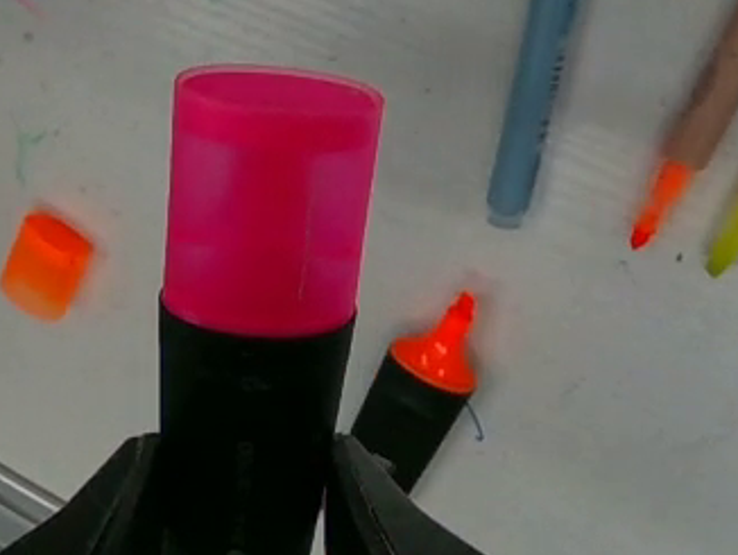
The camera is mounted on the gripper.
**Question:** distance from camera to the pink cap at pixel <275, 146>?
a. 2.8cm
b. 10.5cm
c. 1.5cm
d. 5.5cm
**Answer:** b.

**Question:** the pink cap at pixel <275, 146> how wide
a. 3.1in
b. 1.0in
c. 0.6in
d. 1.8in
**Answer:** b.

